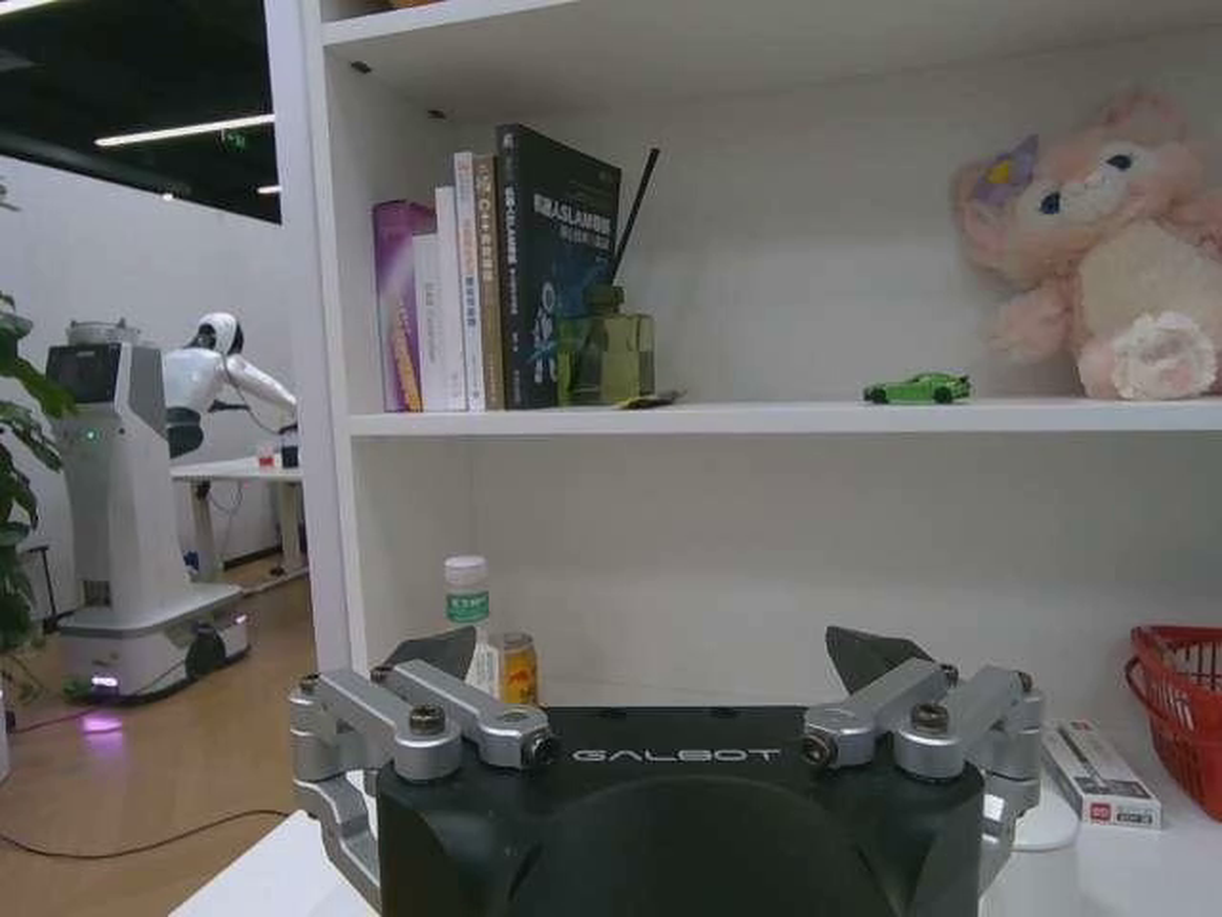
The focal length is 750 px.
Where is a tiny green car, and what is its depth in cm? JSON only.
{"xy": [927, 386], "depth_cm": 59.7}
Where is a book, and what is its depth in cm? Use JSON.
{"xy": [558, 191], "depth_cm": 73.3}
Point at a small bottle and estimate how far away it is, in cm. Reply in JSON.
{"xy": [468, 606], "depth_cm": 71.5}
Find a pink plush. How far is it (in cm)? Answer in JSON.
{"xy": [1100, 220], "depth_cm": 62.3}
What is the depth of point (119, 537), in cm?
261.1
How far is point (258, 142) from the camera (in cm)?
676.3
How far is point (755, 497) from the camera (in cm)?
84.1
